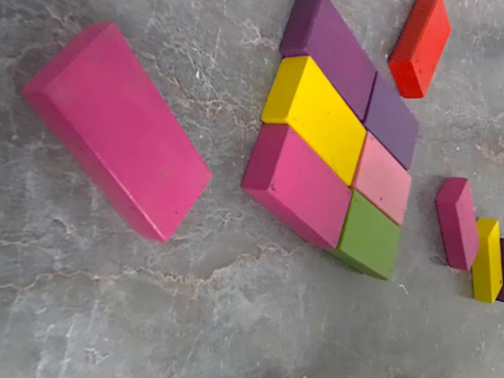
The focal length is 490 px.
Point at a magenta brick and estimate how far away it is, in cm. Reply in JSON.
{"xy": [92, 94], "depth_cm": 13.3}
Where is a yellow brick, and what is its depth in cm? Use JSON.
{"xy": [304, 103], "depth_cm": 20.5}
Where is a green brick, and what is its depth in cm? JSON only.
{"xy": [368, 248], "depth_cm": 25.0}
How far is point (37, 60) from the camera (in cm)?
13.7
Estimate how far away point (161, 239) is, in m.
0.15
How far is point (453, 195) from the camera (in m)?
0.35
